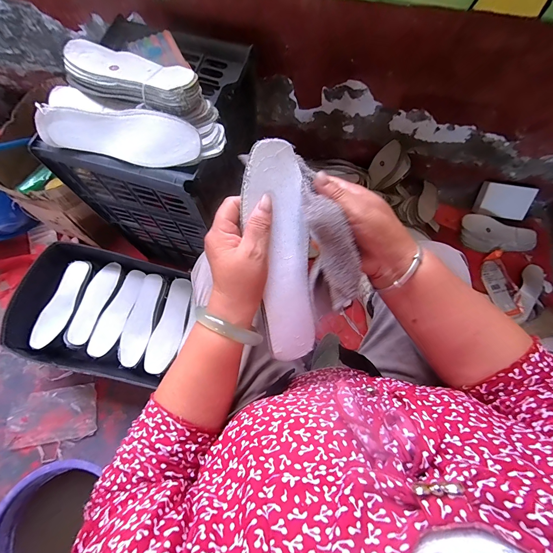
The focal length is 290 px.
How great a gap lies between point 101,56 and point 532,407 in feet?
2.348

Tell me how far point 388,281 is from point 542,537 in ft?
0.643

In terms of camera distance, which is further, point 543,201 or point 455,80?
point 543,201

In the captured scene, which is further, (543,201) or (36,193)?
(543,201)

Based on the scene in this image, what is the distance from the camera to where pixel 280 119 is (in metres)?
0.846

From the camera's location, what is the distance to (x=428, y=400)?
26.3 centimetres

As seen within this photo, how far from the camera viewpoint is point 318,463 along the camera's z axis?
20.6 centimetres

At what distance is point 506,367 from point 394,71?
0.701m

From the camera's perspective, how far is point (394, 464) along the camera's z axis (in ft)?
0.634

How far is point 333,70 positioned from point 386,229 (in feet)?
2.047

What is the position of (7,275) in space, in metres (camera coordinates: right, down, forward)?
(-0.840, -0.002, 0.894)

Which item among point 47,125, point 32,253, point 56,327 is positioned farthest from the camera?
point 32,253

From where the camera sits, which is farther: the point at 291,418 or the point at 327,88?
the point at 327,88

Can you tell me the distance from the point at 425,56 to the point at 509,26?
0.488ft

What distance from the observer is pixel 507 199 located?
93.2 centimetres

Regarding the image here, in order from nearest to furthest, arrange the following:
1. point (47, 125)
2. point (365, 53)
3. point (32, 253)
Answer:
point (47, 125), point (365, 53), point (32, 253)

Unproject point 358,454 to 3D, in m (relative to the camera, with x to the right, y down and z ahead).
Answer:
(0.062, 0.134, 0.216)

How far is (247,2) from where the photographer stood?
58.8 centimetres

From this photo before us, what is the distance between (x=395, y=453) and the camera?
7.76 inches

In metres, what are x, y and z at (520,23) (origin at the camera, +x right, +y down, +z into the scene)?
(0.478, -0.495, 0.561)

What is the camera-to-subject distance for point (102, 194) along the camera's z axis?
0.570 m

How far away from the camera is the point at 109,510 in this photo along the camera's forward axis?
0.228m

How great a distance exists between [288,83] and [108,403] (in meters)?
0.973
